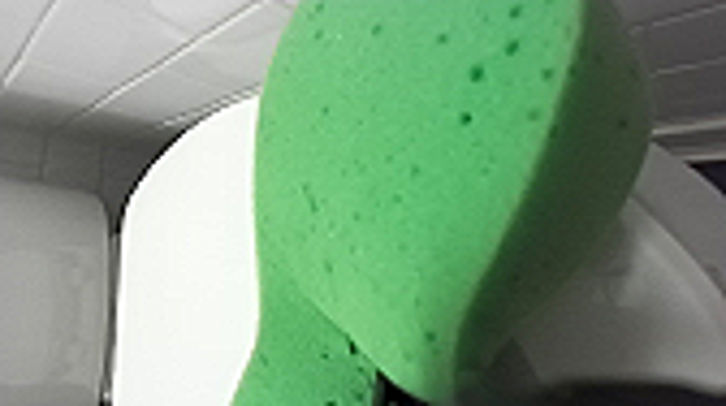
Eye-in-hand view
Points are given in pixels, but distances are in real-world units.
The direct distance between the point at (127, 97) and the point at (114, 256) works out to twenty centimetres.
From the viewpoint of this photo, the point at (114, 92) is thirty-eight centimetres away.
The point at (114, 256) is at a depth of forty-six centimetres.
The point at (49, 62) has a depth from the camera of thirty-one centimetres.
